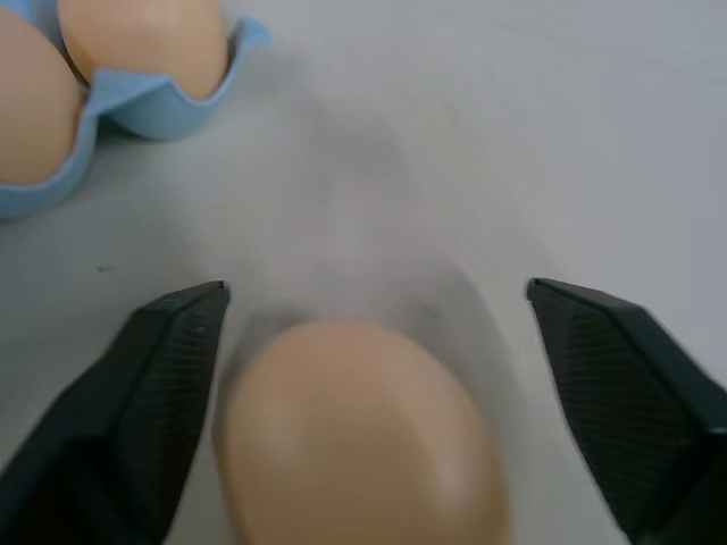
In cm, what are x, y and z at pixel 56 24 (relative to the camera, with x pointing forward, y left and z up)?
(11.9, 8.0, 6.6)

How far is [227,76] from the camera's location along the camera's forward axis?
130 mm

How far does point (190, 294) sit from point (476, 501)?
6.1 centimetres

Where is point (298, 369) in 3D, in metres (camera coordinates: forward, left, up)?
(0.079, 0.010, -0.017)

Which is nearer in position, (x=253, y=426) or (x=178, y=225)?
(x=253, y=426)

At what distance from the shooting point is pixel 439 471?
0.068m

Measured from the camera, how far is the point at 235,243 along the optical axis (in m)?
0.122

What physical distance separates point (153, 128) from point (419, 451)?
107mm

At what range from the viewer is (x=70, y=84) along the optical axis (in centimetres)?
10.3

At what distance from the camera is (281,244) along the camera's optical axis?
123 millimetres

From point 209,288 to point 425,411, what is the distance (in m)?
0.049

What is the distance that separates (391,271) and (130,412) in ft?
0.252

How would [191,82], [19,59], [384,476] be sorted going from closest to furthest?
[384,476] → [19,59] → [191,82]

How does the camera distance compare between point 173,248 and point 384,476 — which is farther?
point 173,248

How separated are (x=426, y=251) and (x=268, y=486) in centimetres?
7.7

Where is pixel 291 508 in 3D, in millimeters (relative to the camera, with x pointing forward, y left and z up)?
(67, 10, -36)

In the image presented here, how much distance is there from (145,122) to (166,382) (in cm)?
8.2

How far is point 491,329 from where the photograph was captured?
11.2 cm

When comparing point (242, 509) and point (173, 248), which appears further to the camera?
point (173, 248)

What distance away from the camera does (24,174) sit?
96mm

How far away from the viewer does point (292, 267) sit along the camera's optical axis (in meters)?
0.119

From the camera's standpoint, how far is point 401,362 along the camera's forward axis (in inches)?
3.04

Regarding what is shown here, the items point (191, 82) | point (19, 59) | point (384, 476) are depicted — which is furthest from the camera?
point (191, 82)
